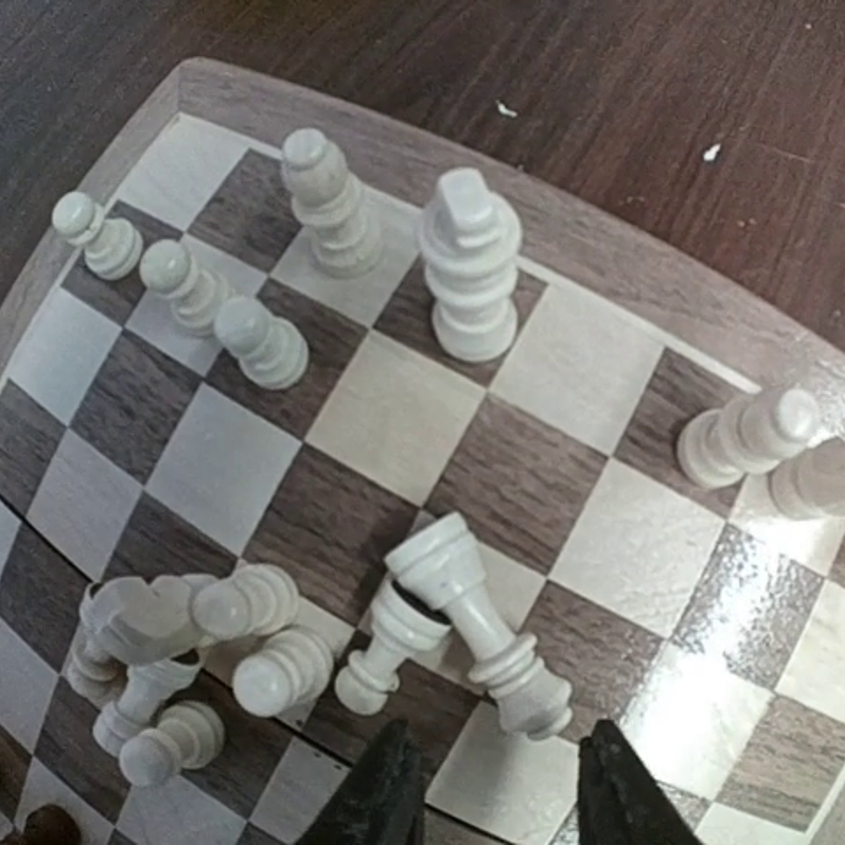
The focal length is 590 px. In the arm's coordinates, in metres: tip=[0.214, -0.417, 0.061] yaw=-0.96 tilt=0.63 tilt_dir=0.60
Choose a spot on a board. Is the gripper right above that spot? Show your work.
Board: at (712, 624)
Where the gripper would land: (501, 727)
Offset right in the picture ~ 0.046 m
Offset up in the picture ~ 0.018 m
Picture right, in the arm's axes = (cos(yaw), sin(yaw)) = (cos(-0.96), sin(-0.96)) = (0.574, -0.819)
Picture up, in the arm's axes = (-sin(yaw), cos(yaw)) = (0.819, 0.574)
Move = offset right * picture right + offset up * picture up = 0.046 * (0.574, -0.819) + 0.018 * (0.819, 0.574) = (0.041, -0.027) m
New position = tip + move = (0.214, -0.417) + (0.041, -0.027) = (0.255, -0.444) m
Distance to move = sqrt(0.041**2 + (-0.027)**2) = 0.049 m
Lined up (within 0.02 m)? 0.049 >= 0.02, so no
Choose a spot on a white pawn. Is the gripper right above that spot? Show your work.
White pawn: at (110, 238)
Where the gripper would land: (501, 727)
Offset right in the picture ~ -0.101 m
Offset up in the picture ~ 0.107 m
Picture right, in the arm's axes = (cos(yaw), sin(yaw)) = (cos(-0.96), sin(-0.96)) = (0.574, -0.819)
Picture up, in the arm's axes = (-sin(yaw), cos(yaw)) = (0.819, 0.574)
Move = offset right * picture right + offset up * picture up = -0.101 * (0.574, -0.819) + 0.107 * (0.819, 0.574) = (0.030, 0.144) m
New position = tip + move = (0.214, -0.417) + (0.030, 0.144) = (0.244, -0.273) m
Distance to move = sqrt(0.030**2 + 0.144**2) = 0.147 m
Lined up (within 0.02 m)? 0.147 >= 0.02, so no
